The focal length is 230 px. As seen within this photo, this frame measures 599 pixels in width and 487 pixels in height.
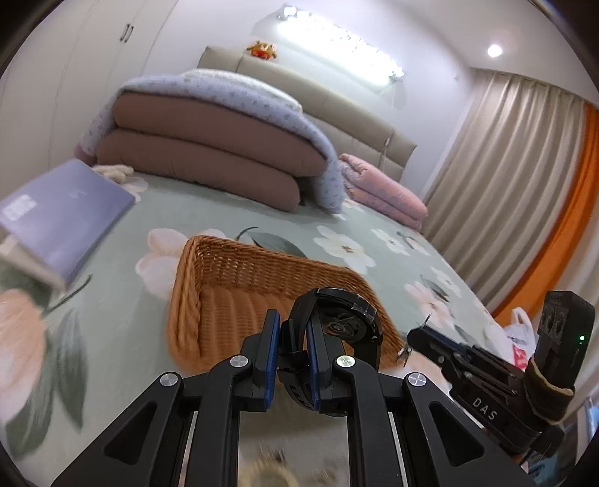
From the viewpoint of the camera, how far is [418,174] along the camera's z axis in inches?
80.08

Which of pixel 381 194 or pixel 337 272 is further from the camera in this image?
pixel 381 194

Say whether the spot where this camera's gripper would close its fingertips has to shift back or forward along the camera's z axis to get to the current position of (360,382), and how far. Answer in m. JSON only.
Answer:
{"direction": "back", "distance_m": 0.063}

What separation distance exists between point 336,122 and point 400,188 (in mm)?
704

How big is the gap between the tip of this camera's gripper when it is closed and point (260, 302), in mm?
190

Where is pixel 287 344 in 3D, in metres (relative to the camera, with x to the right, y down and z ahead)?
(-0.004, 0.045, 0.112)

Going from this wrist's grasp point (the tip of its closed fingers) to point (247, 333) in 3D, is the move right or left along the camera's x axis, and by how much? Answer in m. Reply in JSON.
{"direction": "left", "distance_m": 0.056}

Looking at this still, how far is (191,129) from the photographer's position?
47.0 centimetres

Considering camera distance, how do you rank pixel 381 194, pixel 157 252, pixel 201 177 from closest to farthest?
pixel 157 252
pixel 201 177
pixel 381 194

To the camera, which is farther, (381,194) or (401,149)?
(401,149)

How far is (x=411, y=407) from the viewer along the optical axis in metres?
0.05

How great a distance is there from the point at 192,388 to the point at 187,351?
0.11 meters

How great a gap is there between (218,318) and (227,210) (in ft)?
1.06

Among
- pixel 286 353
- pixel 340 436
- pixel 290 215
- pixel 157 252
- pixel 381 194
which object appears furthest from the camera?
pixel 381 194

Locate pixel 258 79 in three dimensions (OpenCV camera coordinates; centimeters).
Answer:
(-25.0, -121.1, 122.9)

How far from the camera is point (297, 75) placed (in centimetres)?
128.0

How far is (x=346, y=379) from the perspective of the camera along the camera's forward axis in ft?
0.24

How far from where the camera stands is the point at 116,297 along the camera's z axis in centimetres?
21.7

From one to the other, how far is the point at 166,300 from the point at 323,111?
167.0 centimetres

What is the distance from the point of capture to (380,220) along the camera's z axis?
116.6cm

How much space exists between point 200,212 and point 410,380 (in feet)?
1.58

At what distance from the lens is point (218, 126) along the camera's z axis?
0.49 metres

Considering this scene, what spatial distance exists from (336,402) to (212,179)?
0.59m

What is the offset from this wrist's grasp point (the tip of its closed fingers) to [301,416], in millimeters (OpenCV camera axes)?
(8, 140, 78)

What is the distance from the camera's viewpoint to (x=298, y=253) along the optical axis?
0.50 m

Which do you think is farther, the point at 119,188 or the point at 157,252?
the point at 119,188

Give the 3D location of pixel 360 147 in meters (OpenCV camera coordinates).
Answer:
(0.525, -0.867, 1.654)
